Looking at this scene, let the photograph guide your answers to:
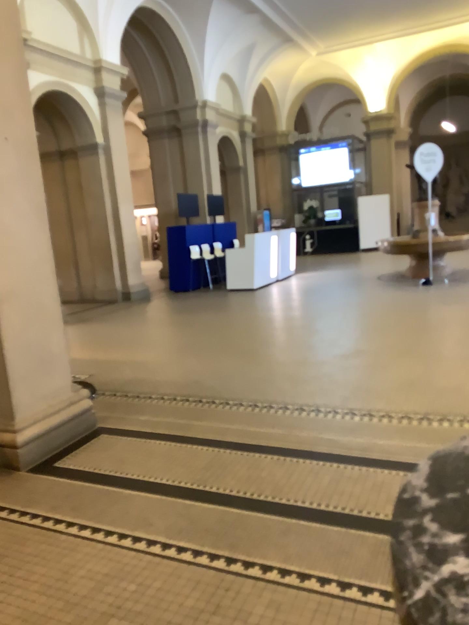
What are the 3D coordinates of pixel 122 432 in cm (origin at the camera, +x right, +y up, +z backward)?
(-79, -90, -366)

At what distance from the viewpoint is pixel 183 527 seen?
2439mm

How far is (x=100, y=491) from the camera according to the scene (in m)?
2.84

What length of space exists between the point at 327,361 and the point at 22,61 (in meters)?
3.46

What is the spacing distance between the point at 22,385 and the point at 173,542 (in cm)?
157

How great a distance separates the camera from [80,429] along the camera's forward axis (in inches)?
142

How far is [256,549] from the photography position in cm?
223

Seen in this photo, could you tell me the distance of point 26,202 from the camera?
3.35 m

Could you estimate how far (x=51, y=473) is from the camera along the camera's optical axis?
309 centimetres

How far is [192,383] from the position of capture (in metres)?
4.56

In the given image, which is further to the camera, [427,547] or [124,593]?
[124,593]

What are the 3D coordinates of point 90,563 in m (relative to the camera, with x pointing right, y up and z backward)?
(-0.62, -1.11, -2.22)

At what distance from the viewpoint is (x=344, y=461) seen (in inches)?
116

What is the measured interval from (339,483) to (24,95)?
10.0 feet

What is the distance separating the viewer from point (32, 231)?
11.1 ft

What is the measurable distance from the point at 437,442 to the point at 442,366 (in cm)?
147

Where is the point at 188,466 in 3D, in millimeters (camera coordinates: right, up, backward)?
(-269, -955, -3064)

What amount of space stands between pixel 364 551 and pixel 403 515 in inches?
74.2

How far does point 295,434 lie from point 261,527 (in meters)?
1.11
